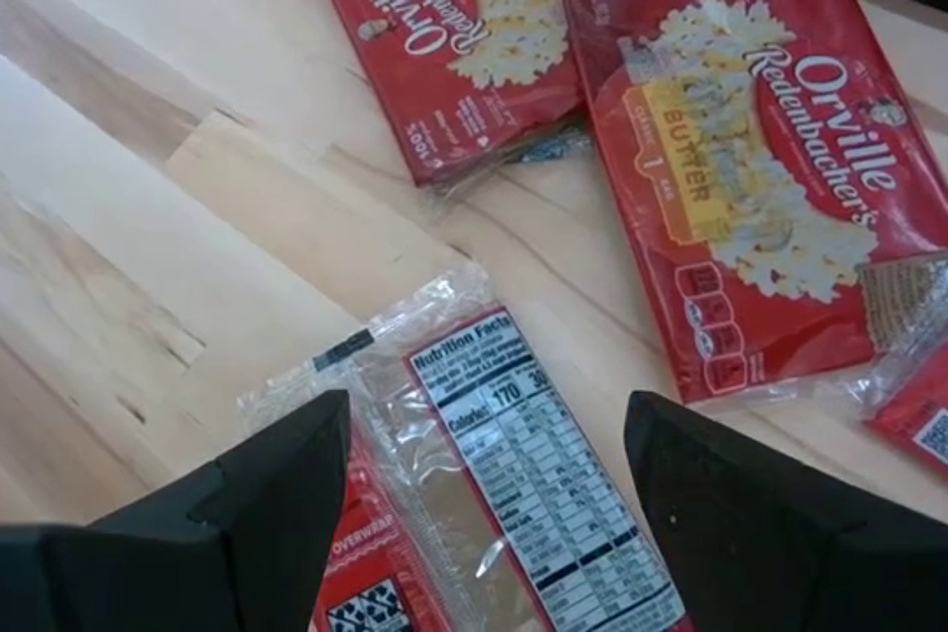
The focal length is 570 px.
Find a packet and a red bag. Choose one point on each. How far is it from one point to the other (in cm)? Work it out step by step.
Packet: pixel (796, 222), depth ≈ 18.7 cm
Red bag: pixel (469, 67), depth ≈ 23.1 cm
Gap across the image ≈ 12.8 cm
Depth gap = 23.1 − 18.7 = 4.4 cm
Total distance = √(gap across the image² + depth gap²) = √(12.8² + 4.4²) = 13.5 cm
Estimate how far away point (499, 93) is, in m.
0.23
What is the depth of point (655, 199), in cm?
19.6
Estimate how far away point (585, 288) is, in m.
0.20
